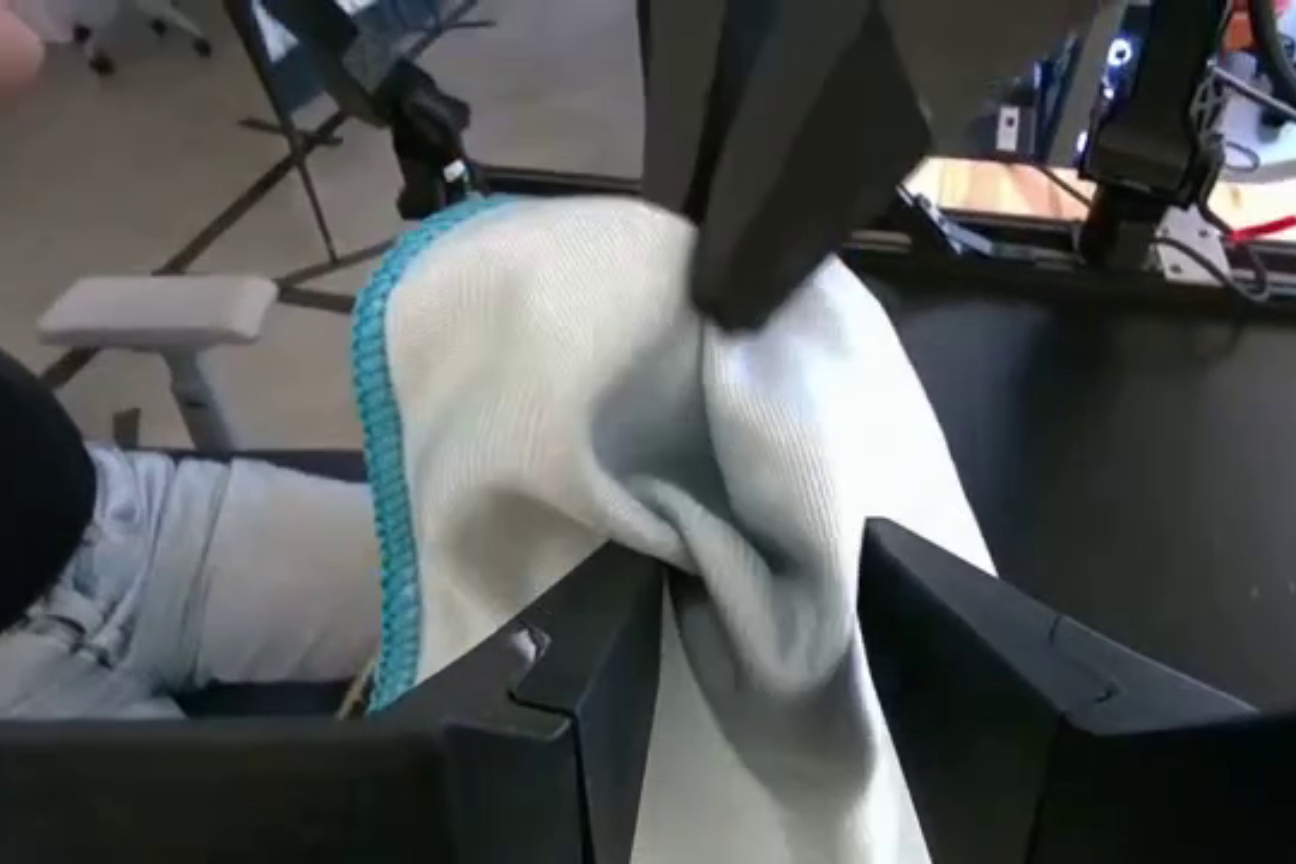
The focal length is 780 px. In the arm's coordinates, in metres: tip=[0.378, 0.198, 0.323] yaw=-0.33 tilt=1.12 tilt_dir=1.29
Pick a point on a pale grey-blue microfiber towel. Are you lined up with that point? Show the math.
Pale grey-blue microfiber towel: at (637, 361)
Going straight down, the gripper lands at: (783, 560)
Gap right in the picture: about -0.017 m
Gap up in the picture: about 0.011 m
Picture right, in the arm's axes = (cos(yaw), sin(yaw)) = (cos(-0.33), sin(-0.33)) = (0.946, -0.324)
Picture up, in the arm's axes = (-sin(yaw), cos(yaw)) = (0.324, 0.946)
Move = gap right * picture right + gap up * picture up = -0.017 * (0.946, -0.324) + 0.011 * (0.324, 0.946) = (-0.013, 0.016) m
New position = tip + move = (0.378, 0.198) + (-0.013, 0.016) = (0.365, 0.214) m
Distance to move = sqrt((-0.013)^2 + 0.016^2) = 0.021 m
Lined up (within 0.02 m)? 0.021 >= 0.02, so no
